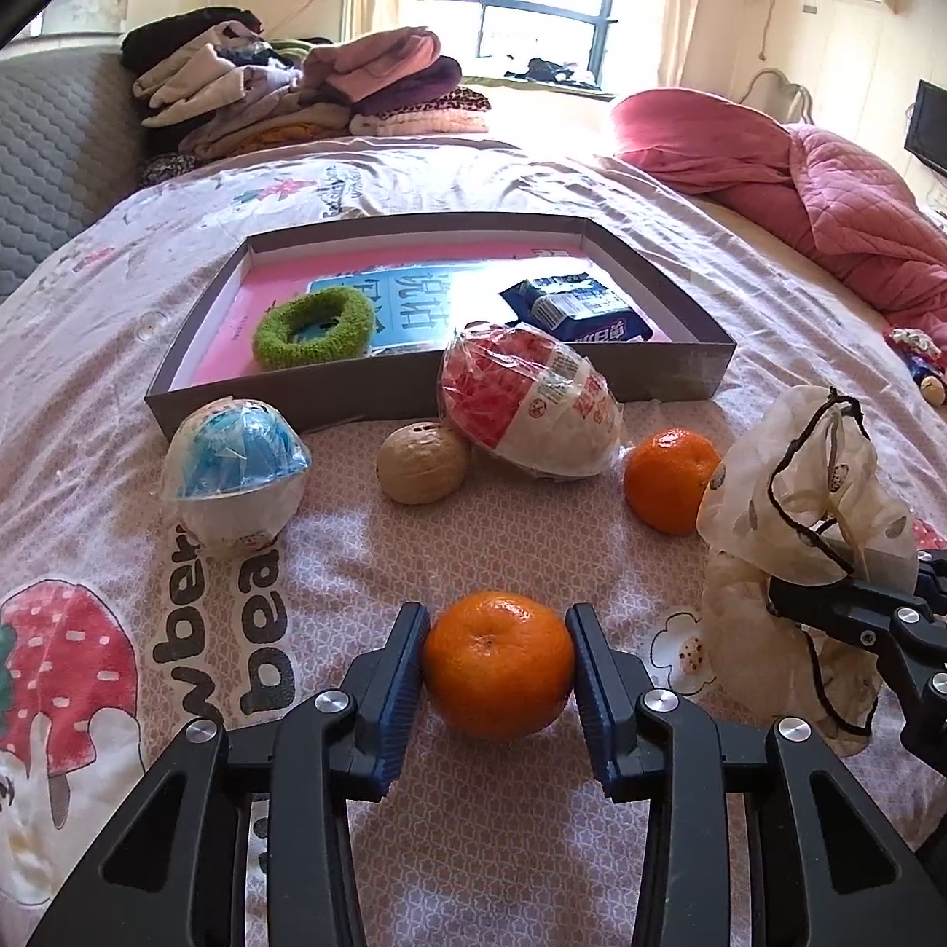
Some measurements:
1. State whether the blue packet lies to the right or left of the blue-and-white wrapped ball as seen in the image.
right
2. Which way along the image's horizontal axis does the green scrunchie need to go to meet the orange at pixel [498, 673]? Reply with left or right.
right
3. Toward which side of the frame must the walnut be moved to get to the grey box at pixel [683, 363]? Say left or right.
right
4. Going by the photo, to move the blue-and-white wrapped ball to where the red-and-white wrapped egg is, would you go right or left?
right
